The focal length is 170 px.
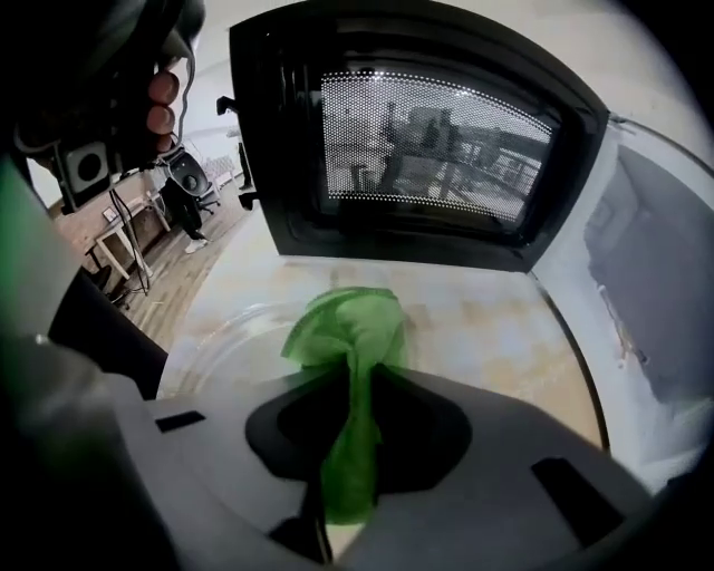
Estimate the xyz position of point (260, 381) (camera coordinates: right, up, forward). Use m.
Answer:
(-0.081, -0.081, 0.116)

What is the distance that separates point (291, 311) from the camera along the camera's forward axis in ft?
0.52

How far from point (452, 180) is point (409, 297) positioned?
124 millimetres

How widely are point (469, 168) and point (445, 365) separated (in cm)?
17.8

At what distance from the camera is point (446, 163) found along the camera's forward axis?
0.12m

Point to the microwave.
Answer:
(657,258)

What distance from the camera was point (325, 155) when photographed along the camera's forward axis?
4.86 inches

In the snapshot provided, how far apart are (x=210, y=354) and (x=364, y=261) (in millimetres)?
195

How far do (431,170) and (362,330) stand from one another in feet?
0.49

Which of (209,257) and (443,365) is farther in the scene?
(209,257)

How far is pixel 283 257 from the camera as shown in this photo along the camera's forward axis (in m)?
0.21

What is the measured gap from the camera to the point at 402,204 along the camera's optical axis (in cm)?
15.4

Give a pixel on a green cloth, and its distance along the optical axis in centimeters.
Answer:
(346, 329), 11.1 centimeters

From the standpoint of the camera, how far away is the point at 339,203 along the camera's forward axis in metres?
0.16

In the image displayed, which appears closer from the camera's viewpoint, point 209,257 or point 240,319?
point 240,319

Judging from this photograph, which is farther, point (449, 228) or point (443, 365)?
point (449, 228)

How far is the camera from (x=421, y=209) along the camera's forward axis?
0.15 m

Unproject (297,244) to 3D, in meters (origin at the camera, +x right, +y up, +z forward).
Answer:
(-0.070, 0.044, 0.182)

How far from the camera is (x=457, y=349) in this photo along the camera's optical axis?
0.13 m

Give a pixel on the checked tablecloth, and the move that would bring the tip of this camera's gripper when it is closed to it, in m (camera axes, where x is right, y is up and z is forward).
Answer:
(491, 334), offset (0.142, 0.002, 0.036)
